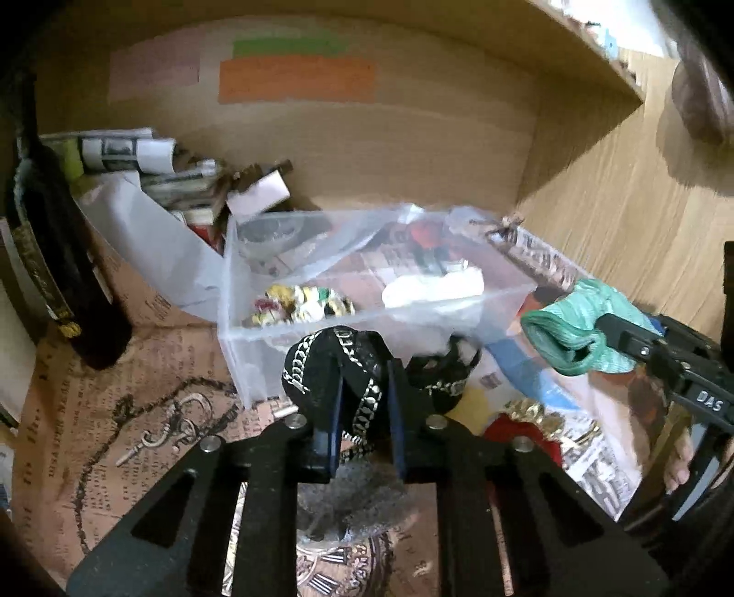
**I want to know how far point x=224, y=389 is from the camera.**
19.0 centimetres

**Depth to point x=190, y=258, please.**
24.9 centimetres

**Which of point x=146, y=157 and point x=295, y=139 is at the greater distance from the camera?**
point x=295, y=139

